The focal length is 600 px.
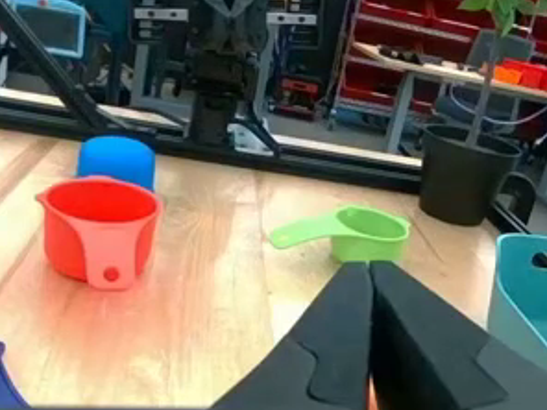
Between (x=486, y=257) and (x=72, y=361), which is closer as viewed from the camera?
(x=72, y=361)

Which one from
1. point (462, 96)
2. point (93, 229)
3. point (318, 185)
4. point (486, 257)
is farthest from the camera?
point (462, 96)

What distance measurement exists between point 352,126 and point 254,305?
12.656 ft

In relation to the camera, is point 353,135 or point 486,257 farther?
point 353,135

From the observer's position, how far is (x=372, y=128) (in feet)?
13.818

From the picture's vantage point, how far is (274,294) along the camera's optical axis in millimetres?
481

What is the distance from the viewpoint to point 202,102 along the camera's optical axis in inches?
28.80

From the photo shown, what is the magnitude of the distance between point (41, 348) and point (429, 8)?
4291 mm

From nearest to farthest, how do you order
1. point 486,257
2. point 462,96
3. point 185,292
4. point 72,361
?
point 72,361, point 185,292, point 486,257, point 462,96

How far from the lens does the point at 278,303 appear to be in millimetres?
467

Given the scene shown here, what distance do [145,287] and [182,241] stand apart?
0.090m

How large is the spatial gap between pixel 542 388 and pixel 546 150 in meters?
4.331

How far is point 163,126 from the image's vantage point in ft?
2.575

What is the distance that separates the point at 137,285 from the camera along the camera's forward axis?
457mm

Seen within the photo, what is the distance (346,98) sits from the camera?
4.133 meters

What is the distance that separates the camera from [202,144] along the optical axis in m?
0.751

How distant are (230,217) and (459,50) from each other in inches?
158.12

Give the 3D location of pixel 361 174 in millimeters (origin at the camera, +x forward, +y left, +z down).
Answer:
(772, -115, -40)

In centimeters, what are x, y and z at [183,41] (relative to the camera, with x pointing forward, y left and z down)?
(60.0, 8.9, -16.5)

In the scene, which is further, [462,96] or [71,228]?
[462,96]

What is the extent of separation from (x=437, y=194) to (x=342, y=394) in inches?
26.61

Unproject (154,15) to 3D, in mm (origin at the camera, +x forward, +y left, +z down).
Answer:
(568, 113, -180)

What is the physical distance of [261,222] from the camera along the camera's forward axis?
60.6cm
